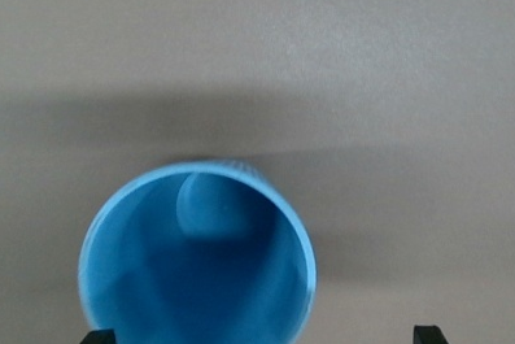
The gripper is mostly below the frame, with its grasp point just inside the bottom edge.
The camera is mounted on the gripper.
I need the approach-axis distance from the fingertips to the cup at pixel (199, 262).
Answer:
105 millimetres
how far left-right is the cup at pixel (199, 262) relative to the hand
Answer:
42 millimetres to the left
